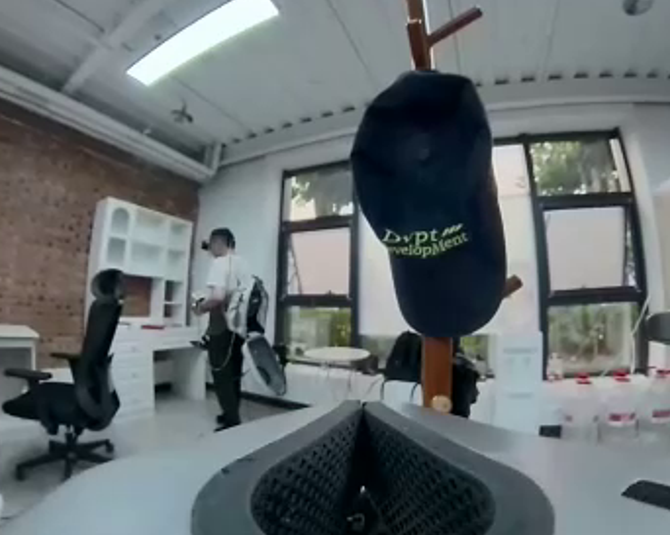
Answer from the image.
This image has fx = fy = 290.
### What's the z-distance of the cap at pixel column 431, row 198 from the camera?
0.25 meters

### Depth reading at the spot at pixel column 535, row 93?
1.96 meters

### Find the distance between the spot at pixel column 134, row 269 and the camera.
2.61 meters

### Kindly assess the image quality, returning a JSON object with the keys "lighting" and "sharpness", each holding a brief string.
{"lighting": "bright, from windows and a ceiling light", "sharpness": "somewhat soft, with limited fine detail"}

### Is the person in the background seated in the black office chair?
No, the person is standing and the chair is empty.

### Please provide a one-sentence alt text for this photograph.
A dark cap with yellow-green lettering hangs on a wooden stand in a bright office, while a person wearing a backpack stands in the background.

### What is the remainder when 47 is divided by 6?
The remainder is 5.

